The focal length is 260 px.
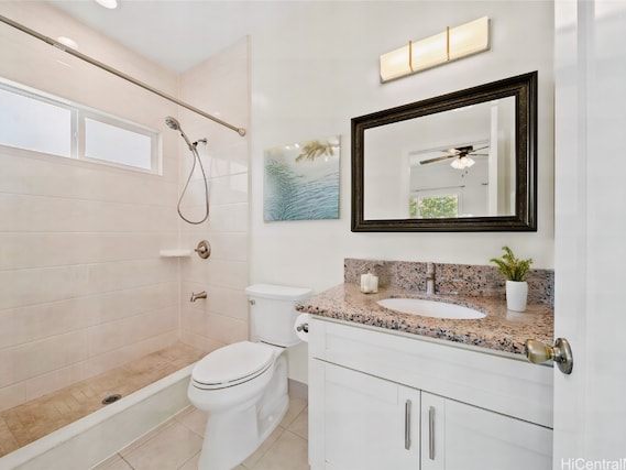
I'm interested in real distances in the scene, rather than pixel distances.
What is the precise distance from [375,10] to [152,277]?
248 centimetres

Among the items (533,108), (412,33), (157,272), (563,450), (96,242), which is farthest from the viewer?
(157,272)

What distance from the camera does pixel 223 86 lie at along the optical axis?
210cm

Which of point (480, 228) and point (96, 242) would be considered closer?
point (480, 228)

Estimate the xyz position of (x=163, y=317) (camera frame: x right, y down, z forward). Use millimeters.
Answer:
(-1340, 733, 2232)

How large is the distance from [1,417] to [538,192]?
298 centimetres

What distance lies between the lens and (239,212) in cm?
200

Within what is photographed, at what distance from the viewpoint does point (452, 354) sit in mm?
850

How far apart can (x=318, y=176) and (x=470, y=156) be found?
2.67ft

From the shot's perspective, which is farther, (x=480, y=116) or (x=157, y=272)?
(x=157, y=272)

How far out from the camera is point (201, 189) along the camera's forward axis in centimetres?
222

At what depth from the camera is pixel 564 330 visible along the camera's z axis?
53 cm

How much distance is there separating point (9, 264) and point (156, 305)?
969 millimetres

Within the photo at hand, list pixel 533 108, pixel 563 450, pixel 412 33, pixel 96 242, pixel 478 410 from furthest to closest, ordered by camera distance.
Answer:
pixel 96 242 > pixel 412 33 > pixel 533 108 > pixel 478 410 > pixel 563 450

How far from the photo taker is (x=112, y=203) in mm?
1890

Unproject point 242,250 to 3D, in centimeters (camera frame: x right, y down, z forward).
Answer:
(-56, 12, 199)

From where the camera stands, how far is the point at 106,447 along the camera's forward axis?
126cm

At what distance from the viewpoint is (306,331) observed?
4.36 feet

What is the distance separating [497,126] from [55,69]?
2.64m

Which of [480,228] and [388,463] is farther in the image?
[480,228]

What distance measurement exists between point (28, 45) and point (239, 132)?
52.3 inches

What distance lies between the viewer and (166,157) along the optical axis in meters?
2.26

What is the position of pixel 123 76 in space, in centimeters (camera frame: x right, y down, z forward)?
(-110, -92, 144)
